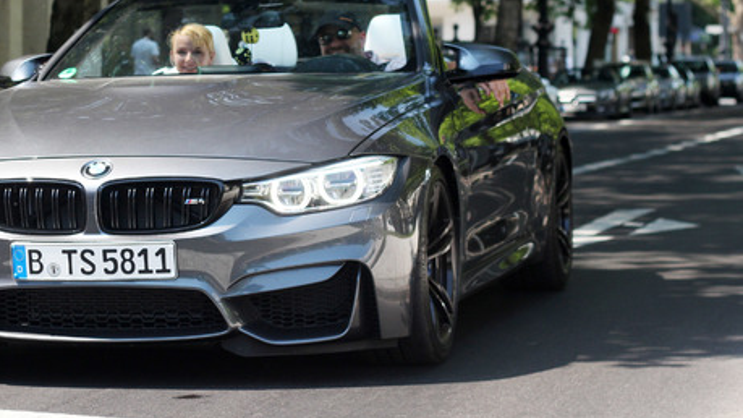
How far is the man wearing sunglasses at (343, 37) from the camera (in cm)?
777.0
